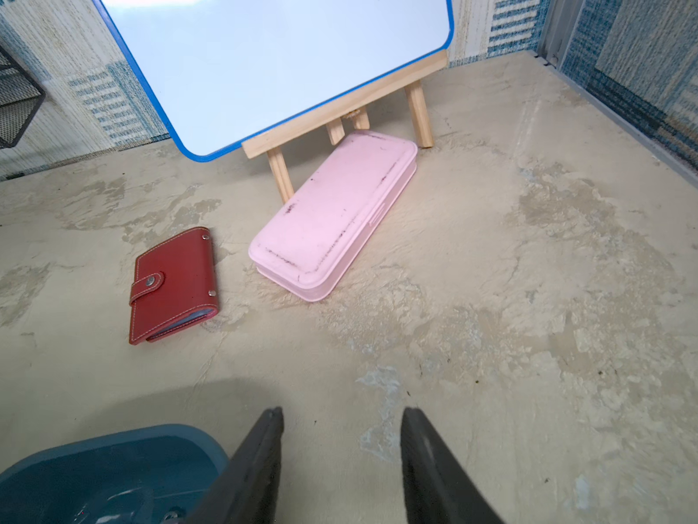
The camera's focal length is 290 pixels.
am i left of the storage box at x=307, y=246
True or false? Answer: false
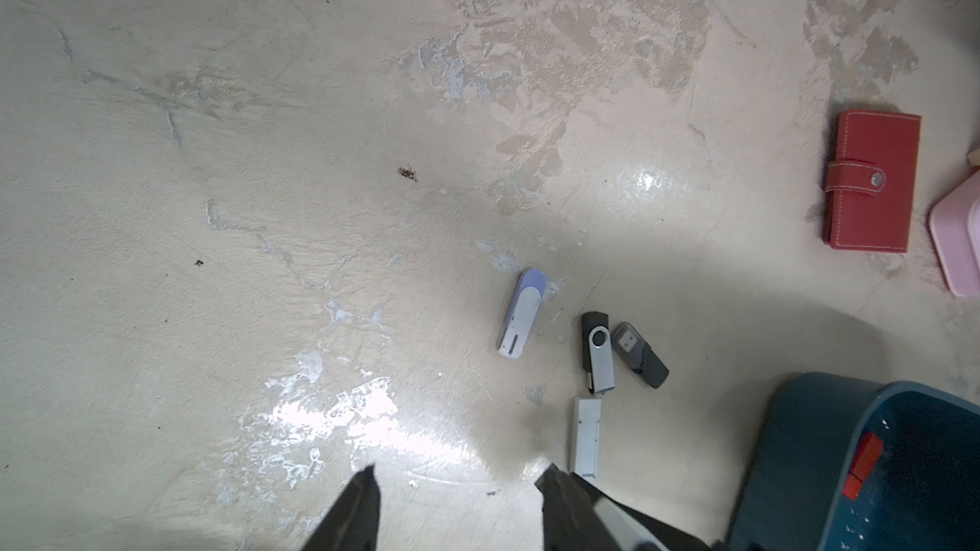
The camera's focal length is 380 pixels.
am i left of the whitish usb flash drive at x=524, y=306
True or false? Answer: true
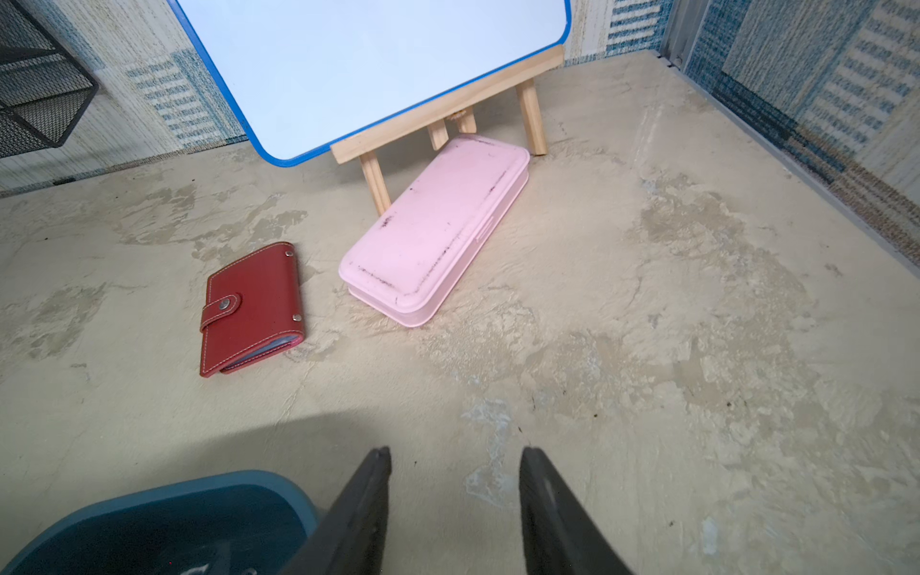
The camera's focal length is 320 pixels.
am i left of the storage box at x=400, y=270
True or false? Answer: false
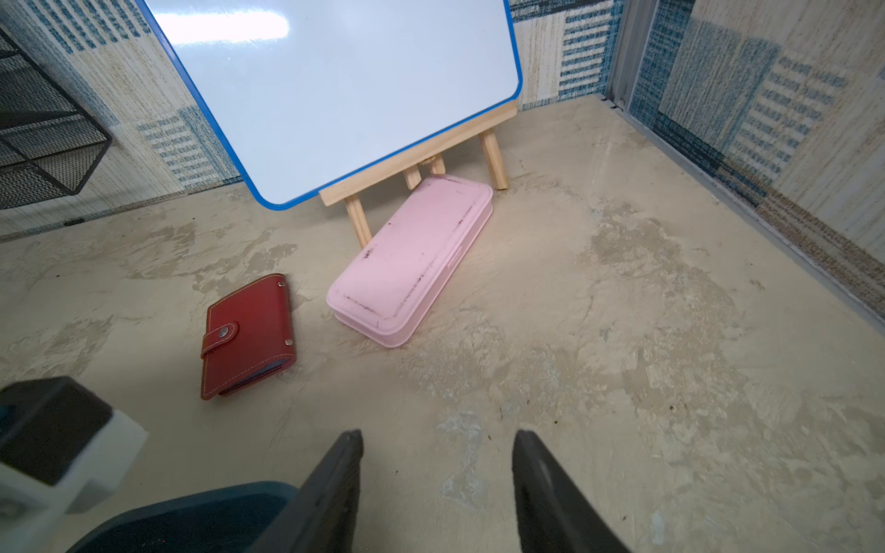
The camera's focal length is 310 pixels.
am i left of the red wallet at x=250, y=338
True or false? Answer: false
